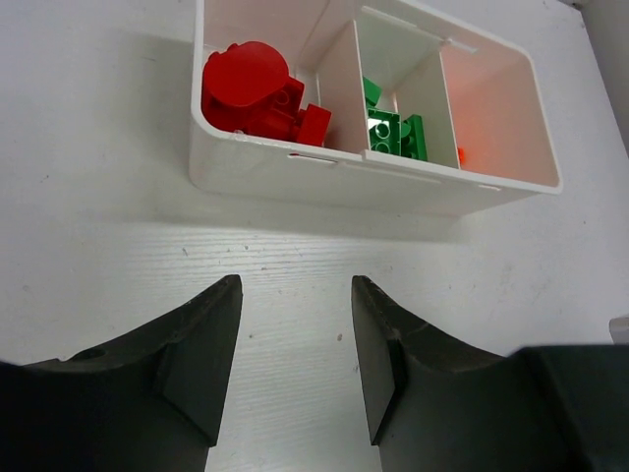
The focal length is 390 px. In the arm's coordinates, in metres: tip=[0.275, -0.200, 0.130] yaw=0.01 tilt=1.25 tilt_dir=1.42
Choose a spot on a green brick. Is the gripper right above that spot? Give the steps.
Green brick: pixel (414, 143)
Going straight down, the gripper lands at: (225, 321)
Gap right in the image ≈ 0.145 m
Gap up in the image ≈ 0.155 m
Image right, in the arm's axes = (cos(yaw), sin(yaw)) = (cos(0.01), sin(0.01)) = (1.000, 0.010)
Image up, in the arm's axes = (-sin(yaw), cos(yaw)) = (-0.010, 1.000)
Move = gap right × image right + gap up × image up = 0.145 × (1.000, 0.010) + 0.155 × (-0.010, 1.000) = (0.143, 0.156) m
New position = tip + move = (0.275, -0.200) + (0.143, 0.156) = (0.418, -0.044) m
Distance to move = √(0.143² + 0.156²) = 0.212 m
Lined up (within 0.02 m)? 0.212 ≥ 0.02, so no
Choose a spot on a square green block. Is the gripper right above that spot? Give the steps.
Square green block: pixel (383, 123)
Going straight down, the gripper lands at: (225, 321)
Gap right in the image ≈ 0.102 m
Gap up in the image ≈ 0.152 m
Image right, in the arm's axes = (cos(yaw), sin(yaw)) = (cos(0.01), sin(0.01)) = (1.000, 0.010)
Image up, in the arm's axes = (-sin(yaw), cos(yaw)) = (-0.010, 1.000)
Move = gap right × image right + gap up × image up = 0.102 × (1.000, 0.010) + 0.152 × (-0.010, 1.000) = (0.100, 0.153) m
New position = tip + move = (0.275, -0.200) + (0.100, 0.153) = (0.375, -0.047) m
Distance to move = √(0.100² + 0.153²) = 0.183 m
Lined up (within 0.02 m)? 0.183 ≥ 0.02, so no
